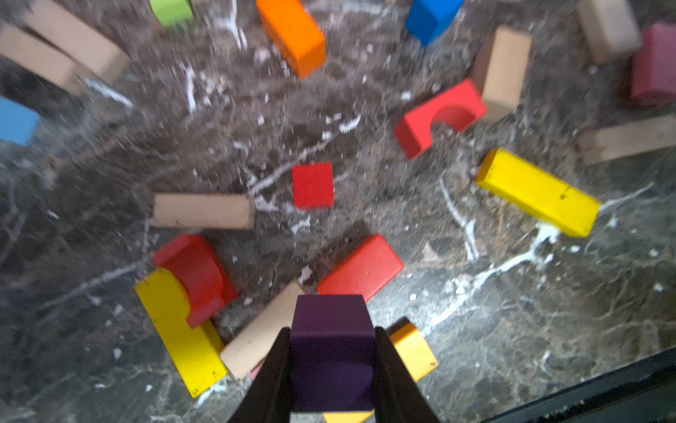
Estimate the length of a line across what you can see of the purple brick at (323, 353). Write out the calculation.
Physical span ≈ 2.9 cm
Edges: (290, 353), (374, 353)
Span in the image = 374 - 290 = 84 px
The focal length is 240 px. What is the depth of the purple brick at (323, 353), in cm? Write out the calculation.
Depth = focal length × physical span / span in the image = 240 × 2.9 / 84 = 8.3 cm
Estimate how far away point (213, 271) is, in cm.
18.6
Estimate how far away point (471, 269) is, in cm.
20.0
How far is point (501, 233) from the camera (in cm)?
20.3
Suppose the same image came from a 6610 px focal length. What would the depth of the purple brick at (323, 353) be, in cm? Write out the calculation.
Depth = focal length × physical span / span in the image = 6610 × 2.9 / 84 = 228.2 cm
